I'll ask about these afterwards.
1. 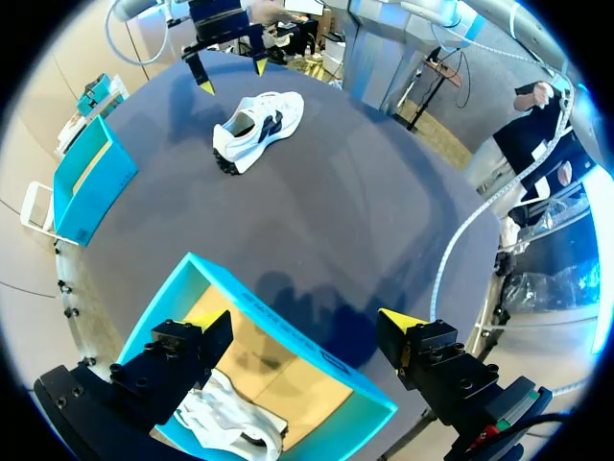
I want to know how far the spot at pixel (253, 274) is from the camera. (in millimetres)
372 millimetres
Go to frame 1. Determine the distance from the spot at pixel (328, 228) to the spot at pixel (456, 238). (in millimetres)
358 millimetres
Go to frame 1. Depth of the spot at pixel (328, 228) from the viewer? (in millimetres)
411 millimetres
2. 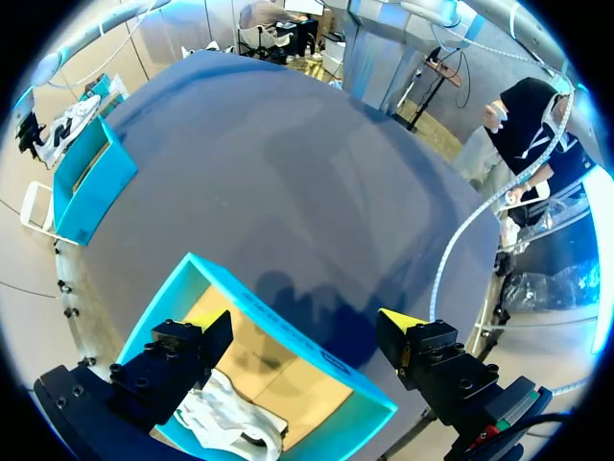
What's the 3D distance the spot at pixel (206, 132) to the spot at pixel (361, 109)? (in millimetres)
471 millimetres
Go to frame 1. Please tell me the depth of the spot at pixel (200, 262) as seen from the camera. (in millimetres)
236 millimetres
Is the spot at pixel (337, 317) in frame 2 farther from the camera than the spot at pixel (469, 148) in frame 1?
no
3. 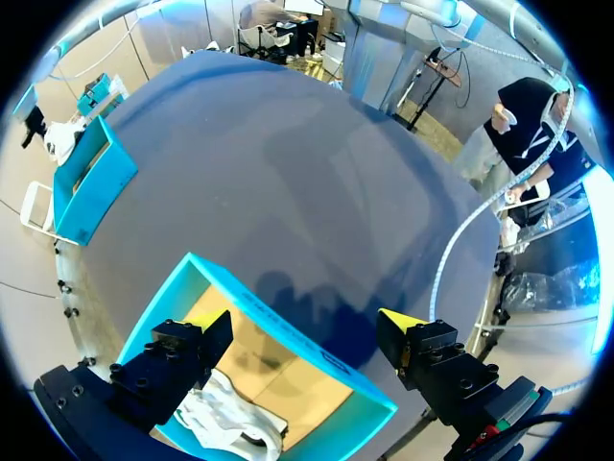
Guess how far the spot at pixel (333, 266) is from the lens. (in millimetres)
389 millimetres
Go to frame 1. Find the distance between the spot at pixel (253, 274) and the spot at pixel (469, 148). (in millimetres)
2580 millimetres
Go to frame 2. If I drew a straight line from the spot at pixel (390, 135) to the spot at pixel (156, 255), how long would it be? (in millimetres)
691 millimetres
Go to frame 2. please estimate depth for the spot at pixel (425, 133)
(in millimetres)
1610 millimetres
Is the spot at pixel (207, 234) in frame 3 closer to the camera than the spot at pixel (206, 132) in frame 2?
yes
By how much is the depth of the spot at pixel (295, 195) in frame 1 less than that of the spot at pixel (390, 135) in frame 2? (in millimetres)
86 millimetres
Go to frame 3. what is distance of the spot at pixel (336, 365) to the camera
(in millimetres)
256 millimetres
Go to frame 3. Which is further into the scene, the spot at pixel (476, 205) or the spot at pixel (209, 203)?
the spot at pixel (476, 205)
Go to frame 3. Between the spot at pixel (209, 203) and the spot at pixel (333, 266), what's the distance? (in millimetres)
295 millimetres
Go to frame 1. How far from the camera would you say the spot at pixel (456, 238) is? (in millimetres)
434 millimetres
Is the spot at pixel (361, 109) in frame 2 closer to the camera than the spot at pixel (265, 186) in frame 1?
no
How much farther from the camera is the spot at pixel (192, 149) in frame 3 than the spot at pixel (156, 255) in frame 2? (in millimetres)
85 millimetres
